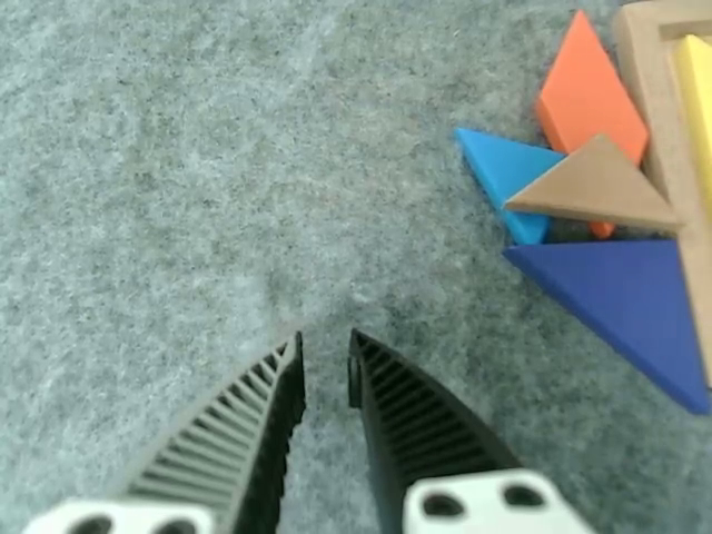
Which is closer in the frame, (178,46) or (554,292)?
(554,292)

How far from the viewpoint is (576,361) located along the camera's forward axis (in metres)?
0.142

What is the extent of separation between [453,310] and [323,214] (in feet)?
0.165

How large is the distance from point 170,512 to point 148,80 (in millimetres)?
154

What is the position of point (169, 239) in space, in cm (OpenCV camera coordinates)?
(-5.9, -0.9, 16.1)

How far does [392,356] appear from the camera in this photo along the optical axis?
0.387 ft

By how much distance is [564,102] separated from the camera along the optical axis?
0.159 metres

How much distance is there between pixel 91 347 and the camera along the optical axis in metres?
0.154

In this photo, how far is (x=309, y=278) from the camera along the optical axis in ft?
0.505

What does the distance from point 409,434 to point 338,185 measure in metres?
0.090

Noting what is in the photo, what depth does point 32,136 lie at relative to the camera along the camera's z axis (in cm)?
17.6

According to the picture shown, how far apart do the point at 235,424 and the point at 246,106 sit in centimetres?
11.5

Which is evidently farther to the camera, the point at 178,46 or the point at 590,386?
the point at 178,46

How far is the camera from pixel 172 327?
0.504 ft

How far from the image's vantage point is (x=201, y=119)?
17.2cm

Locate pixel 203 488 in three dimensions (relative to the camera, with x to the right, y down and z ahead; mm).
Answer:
(-24, 36, 81)

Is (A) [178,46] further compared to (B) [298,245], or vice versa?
(A) [178,46]

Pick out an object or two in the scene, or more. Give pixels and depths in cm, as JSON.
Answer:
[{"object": "light blue triangle", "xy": [501, 167], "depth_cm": 15.2}, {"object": "dark blue triangle", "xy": [623, 295], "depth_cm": 14.0}, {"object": "grey carpet", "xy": [167, 167], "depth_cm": 16.8}, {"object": "tan triangle", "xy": [595, 189], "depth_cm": 14.4}]
